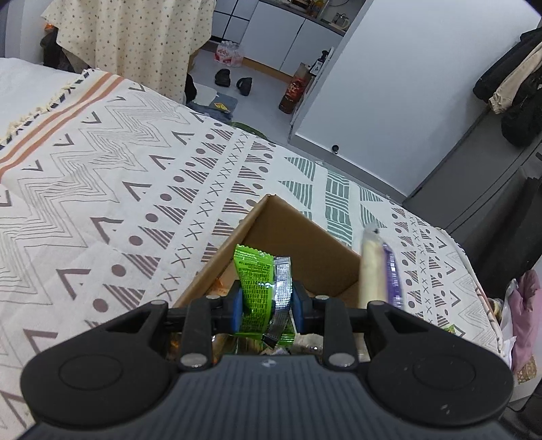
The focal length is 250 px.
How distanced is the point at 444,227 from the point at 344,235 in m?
1.140

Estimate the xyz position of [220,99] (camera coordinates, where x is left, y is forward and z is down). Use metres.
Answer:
(0.322, 1.526, -0.852)

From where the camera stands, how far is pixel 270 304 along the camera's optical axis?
0.440 ft

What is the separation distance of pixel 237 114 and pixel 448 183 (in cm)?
140.2

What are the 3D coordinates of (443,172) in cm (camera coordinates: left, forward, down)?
(-112.2, 130.4, -34.3)

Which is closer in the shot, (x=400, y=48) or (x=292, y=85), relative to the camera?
(x=400, y=48)

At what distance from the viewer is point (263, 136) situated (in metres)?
1.427

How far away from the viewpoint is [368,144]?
4.634 ft

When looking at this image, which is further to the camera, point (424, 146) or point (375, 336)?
point (424, 146)

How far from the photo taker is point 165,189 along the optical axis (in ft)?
1.160

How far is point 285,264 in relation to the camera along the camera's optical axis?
14.9 centimetres

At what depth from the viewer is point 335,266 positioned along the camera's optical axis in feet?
0.949

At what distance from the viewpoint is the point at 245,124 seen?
1.468 metres

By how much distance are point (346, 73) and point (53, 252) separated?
1.418 m

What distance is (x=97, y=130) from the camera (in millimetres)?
369

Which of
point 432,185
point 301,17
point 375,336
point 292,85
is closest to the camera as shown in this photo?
point 375,336

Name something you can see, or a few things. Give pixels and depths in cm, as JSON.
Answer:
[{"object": "box", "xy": [305, 244], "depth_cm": 29.1}, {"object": "packet", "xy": [254, 284], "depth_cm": 13.9}, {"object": "bedspread", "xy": [112, 189], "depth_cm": 30.9}]

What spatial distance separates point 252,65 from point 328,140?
4.624 ft
